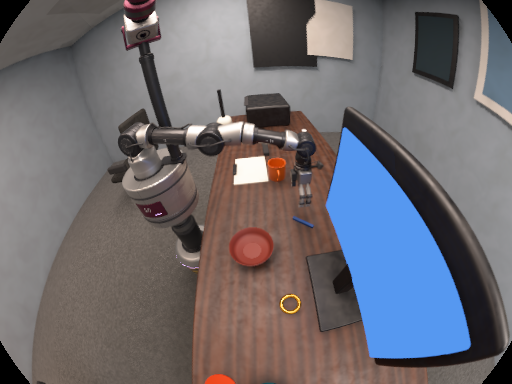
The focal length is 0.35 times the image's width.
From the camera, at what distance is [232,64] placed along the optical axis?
2248 mm

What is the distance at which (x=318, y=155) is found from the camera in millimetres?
1228

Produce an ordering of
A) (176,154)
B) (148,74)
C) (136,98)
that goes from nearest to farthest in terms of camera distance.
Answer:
(148,74) → (176,154) → (136,98)

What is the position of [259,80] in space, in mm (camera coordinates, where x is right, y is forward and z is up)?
(56, 2457, 1772)

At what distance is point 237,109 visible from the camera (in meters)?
2.788

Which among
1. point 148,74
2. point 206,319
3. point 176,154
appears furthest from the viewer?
point 176,154

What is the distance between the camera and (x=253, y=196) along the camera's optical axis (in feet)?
3.220

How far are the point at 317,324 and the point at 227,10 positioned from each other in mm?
3365

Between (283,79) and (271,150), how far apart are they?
190.0 cm

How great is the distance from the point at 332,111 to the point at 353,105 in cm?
46.2

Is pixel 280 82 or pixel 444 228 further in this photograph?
pixel 280 82

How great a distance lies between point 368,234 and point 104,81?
4098 millimetres

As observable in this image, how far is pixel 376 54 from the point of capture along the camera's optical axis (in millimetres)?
1972

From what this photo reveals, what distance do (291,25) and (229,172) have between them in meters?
2.489

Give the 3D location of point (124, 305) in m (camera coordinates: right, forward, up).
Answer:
(-1.240, 1.115, -1.070)

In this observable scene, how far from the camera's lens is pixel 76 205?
2081 millimetres

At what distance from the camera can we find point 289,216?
859 mm

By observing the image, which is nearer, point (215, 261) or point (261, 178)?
point (215, 261)

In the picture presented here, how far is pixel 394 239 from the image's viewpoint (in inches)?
10.07

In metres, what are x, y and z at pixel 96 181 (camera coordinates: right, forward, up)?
(-3.325, 2.669, 0.219)

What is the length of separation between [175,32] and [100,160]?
2955mm

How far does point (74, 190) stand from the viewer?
2.054 metres

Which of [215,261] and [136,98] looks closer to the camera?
[215,261]
